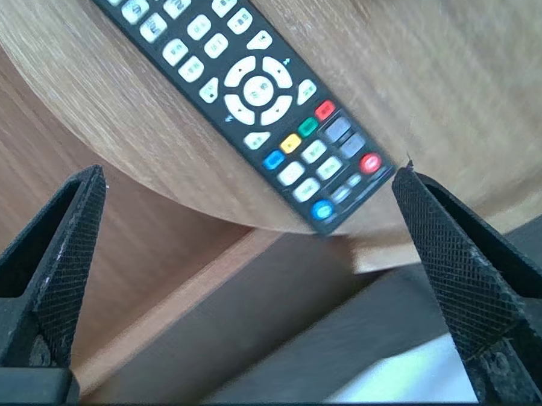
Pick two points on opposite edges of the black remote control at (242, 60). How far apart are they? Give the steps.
Real span: about 4.8 cm
Endpoints: (195, 106), (274, 30)
Apparent span = sqrt((274 - 195)^2 + (106 - 30)^2) = 110 px
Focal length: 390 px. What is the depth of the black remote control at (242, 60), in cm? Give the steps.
Distance = focal length * real span / apparent span = 390 * 4.8 / 110 = 17.0 cm
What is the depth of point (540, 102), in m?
0.195
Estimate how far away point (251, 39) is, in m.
0.170
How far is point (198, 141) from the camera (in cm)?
19.3
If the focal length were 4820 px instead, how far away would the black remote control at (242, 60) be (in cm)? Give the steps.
Distance = focal length * real span / apparent span = 4820 * 4.8 / 110 = 210.3 cm
